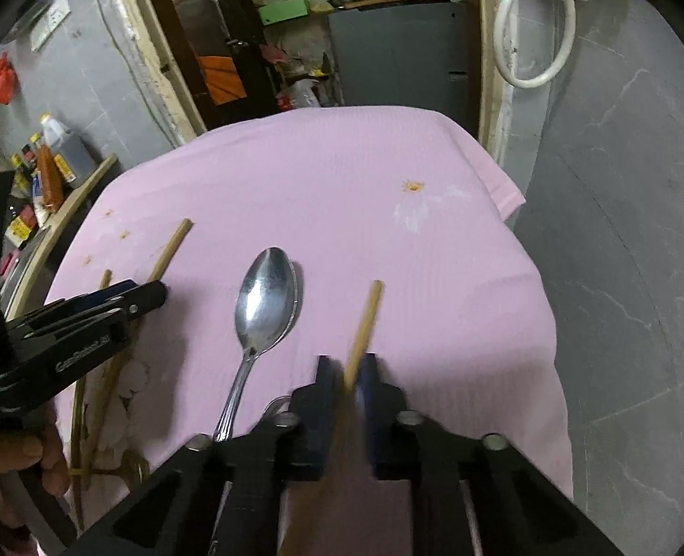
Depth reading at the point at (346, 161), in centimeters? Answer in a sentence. In this image, the depth of the point at (346, 161) is roughly 19.8 centimeters.
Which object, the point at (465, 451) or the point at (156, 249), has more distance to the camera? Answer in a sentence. Of the point at (465, 451) and the point at (156, 249), the camera is farther from the point at (156, 249).
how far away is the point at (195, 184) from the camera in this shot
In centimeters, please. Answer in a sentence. The distance between the lens and the point at (195, 184) is 21.9 centimeters.
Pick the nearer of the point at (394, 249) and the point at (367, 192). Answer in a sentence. Comparing how far the point at (394, 249) and the point at (367, 192) are from the camera, the nearer is the point at (394, 249).
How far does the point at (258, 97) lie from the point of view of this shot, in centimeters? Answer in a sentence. In camera coordinates, the point at (258, 97) has a depth of 111.7 centimeters.
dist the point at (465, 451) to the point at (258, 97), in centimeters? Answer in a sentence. distance from the point at (465, 451) to the point at (258, 97) is roughly 145.9 centimeters
